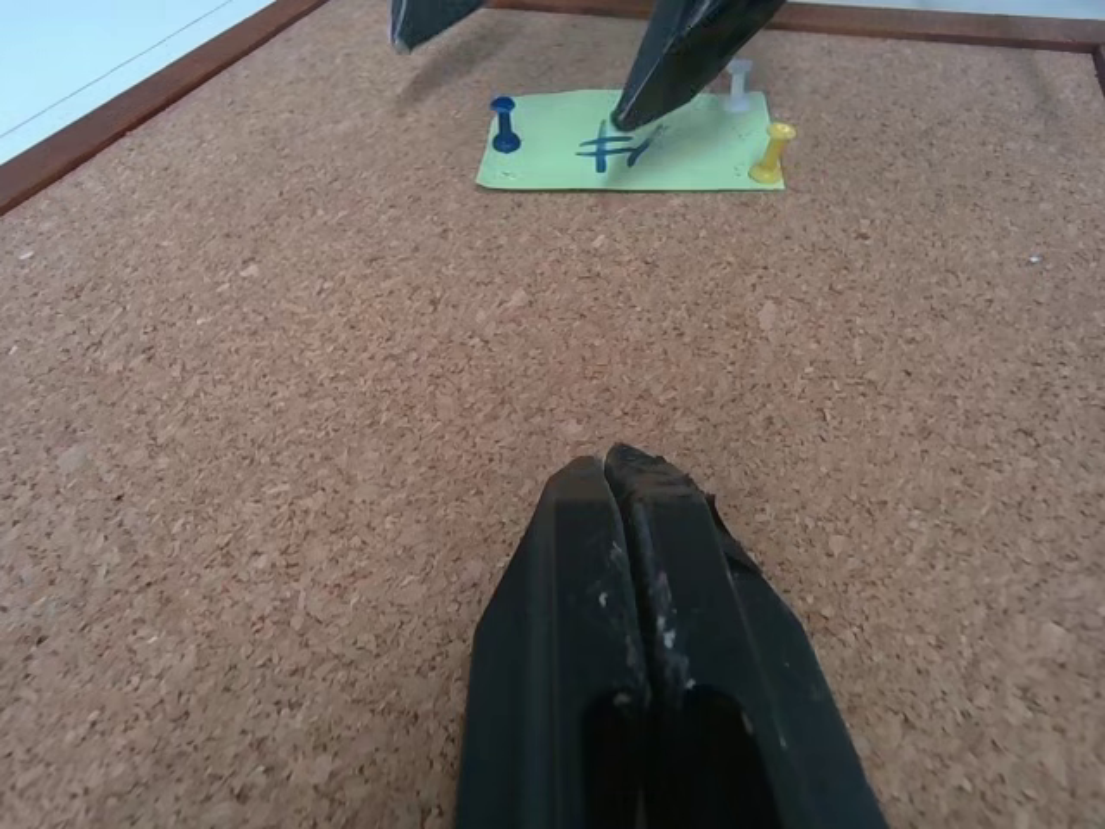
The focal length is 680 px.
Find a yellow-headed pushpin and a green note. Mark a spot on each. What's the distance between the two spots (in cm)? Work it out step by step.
Yellow-headed pushpin: at (769, 171), depth ≈ 16.0 cm
Green note: at (700, 147), depth ≈ 17.0 cm
Gap in the image plane ≈ 1.7 cm
Depth gap = 17.0 - 16.0 = 1.0 cm
Distance = √(gap in the image plane² + depth gap²) = √(1.7² + 1.0²) = 2.0 cm
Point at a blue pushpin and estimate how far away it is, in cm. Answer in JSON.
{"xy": [505, 142], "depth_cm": 17.4}
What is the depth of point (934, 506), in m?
0.101
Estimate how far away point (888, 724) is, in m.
0.082
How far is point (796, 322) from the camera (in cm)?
12.8
